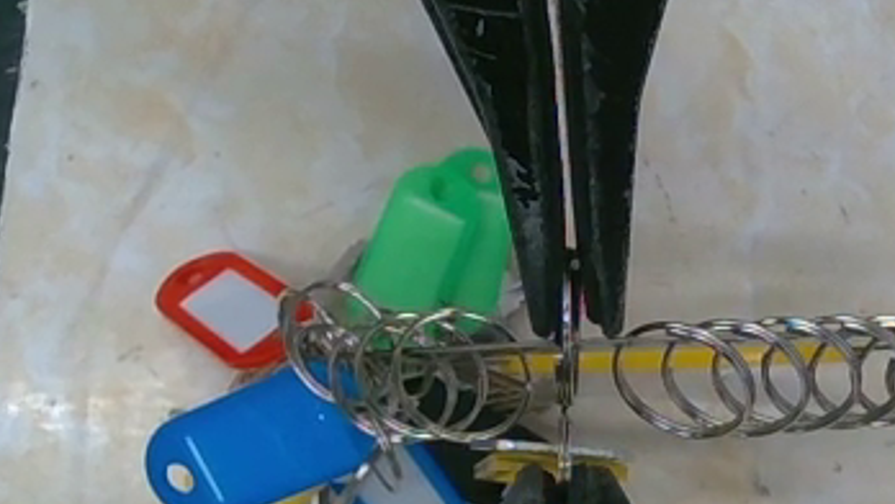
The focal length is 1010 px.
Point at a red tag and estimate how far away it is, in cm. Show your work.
Position in the image: (219, 297)
Endpoints: (205, 343), (261, 270)
Span in pixels = √((261 − 205)² + (343 − 270)²) = 92 px
Physical span ≈ 2.0 cm
Distance from the camera = focal length × physical span ÷ span in pixels = 1010 × 2.0 ÷ 92 = 22.0 cm
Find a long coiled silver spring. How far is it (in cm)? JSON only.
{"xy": [441, 374], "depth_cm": 16.2}
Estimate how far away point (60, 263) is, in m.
0.229
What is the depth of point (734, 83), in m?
0.279
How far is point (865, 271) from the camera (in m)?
0.280
